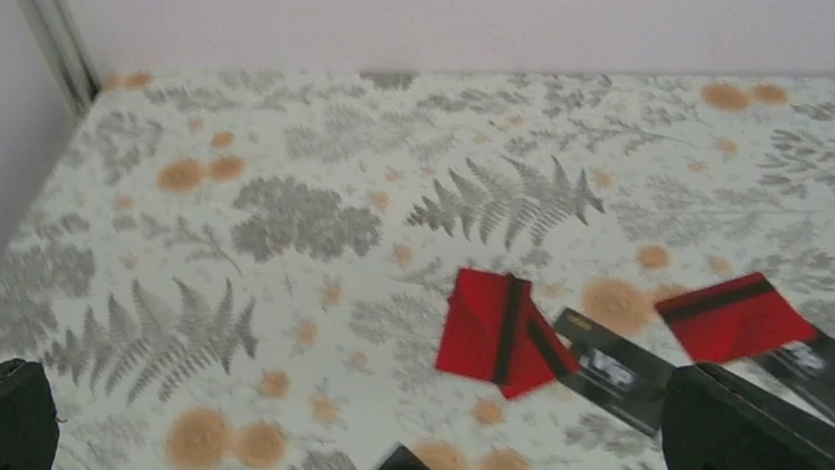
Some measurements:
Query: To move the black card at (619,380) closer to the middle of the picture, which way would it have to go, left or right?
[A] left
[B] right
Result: A
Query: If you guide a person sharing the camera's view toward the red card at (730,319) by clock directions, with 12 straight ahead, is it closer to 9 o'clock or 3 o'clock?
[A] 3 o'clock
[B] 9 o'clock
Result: A
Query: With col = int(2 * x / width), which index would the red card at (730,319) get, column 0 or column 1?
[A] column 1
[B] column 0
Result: A
